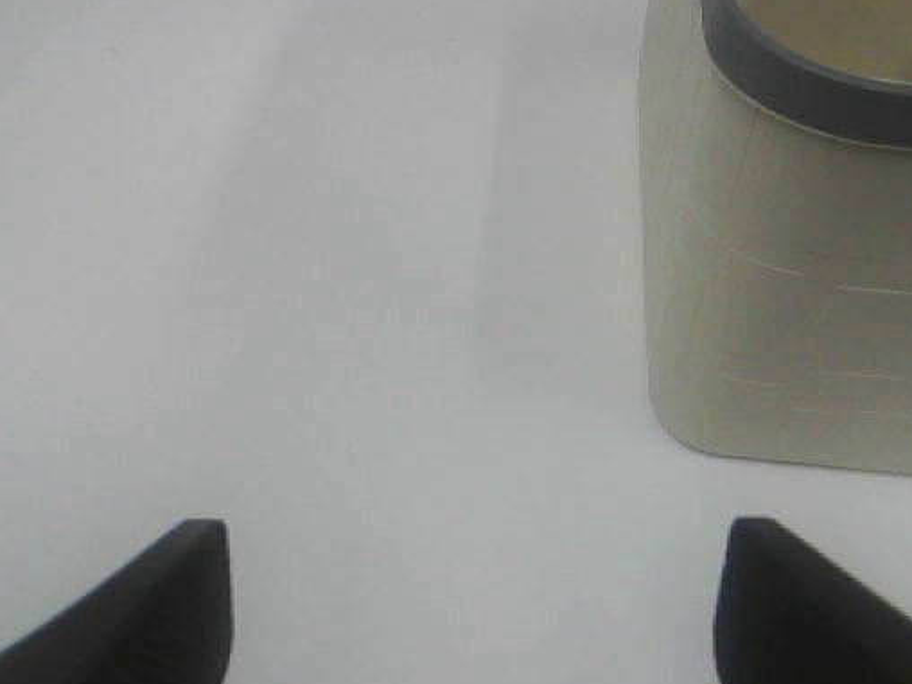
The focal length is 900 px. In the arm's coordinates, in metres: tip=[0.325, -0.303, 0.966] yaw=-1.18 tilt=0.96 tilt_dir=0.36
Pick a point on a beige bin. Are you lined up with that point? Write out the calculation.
Beige bin: pixel (835, 311)
Where the gripper would land if it went straight down: below the image
Offset right in the image ~ 0.136 m
Offset up in the image ~ 0.144 m
Image right, in the arm's axes = (cos(yaw), sin(yaw)) = (cos(-1.18), sin(-1.18)) = (0.381, -0.925)
Image up, in the arm's axes = (-sin(yaw), cos(yaw)) = (0.925, 0.381)
Move = offset right * image right + offset up * image up = 0.136 * (0.381, -0.925) + 0.144 * (0.925, 0.381) = (0.185, -0.071) m
Target = tip + move = (0.325, -0.303) + (0.185, -0.071) = (0.510, -0.374) m
Length of the move = sqrt(0.185**2 + (-0.071)**2) = 0.198 m
Lined up (within 0.02 m)? 0.198 >= 0.02, so no
